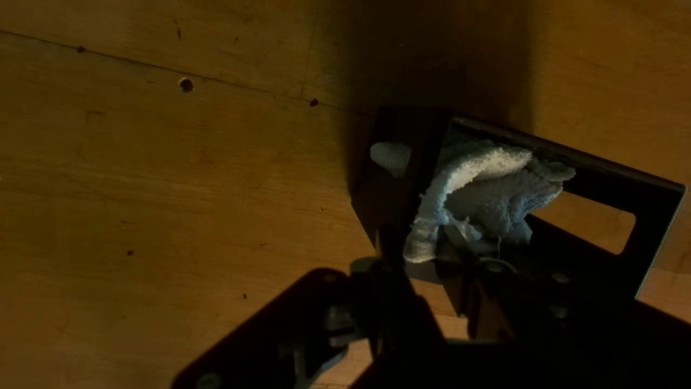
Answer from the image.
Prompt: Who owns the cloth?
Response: I can't tell from the photo who owns the cloth.

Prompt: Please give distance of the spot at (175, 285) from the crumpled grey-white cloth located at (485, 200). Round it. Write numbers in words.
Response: twenty-four centimetres

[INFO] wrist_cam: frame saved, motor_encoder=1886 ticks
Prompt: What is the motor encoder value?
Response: The motor encoder value is 1886 ticks.

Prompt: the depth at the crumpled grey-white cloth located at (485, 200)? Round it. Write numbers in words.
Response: twenty-three centimetres

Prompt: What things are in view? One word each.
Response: Cloth, box, table, gripper

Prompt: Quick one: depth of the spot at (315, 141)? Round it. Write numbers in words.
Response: thirty centimetres

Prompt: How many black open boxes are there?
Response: Just one

